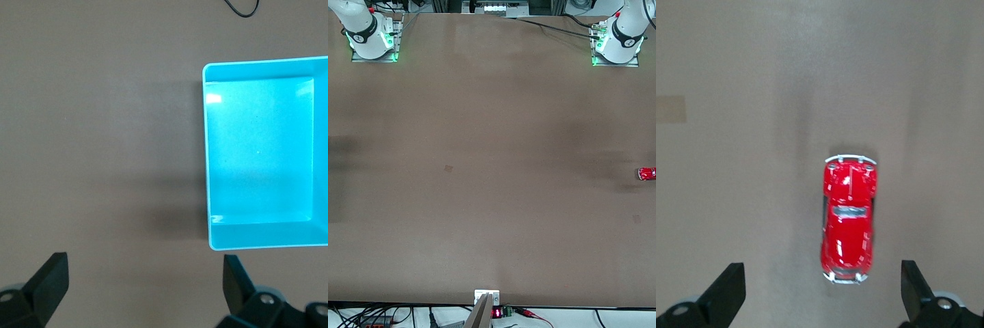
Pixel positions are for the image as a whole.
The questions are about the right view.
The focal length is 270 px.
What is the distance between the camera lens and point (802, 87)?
229 millimetres

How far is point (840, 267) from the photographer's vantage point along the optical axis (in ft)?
0.720

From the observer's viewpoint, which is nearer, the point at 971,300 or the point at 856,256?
the point at 856,256

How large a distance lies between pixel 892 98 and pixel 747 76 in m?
0.126

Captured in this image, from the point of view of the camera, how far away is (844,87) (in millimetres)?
226

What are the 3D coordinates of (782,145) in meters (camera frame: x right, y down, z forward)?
(-0.032, -0.016, 0.236)

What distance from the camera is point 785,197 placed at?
0.242m

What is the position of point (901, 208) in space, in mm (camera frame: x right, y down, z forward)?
(75, 41, 236)

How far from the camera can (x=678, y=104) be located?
0.782 feet

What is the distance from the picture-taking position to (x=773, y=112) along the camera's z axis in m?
0.233

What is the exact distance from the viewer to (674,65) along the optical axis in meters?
0.234

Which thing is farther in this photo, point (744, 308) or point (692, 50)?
point (744, 308)

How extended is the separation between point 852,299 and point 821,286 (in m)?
0.032

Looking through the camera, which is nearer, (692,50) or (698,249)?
(692,50)

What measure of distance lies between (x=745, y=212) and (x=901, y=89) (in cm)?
17.7

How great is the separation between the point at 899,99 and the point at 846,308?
0.664 feet

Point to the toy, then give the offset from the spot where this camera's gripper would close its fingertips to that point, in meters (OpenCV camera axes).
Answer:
(849,219), offset (0.020, -0.020, 0.047)

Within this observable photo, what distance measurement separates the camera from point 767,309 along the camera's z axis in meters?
0.258
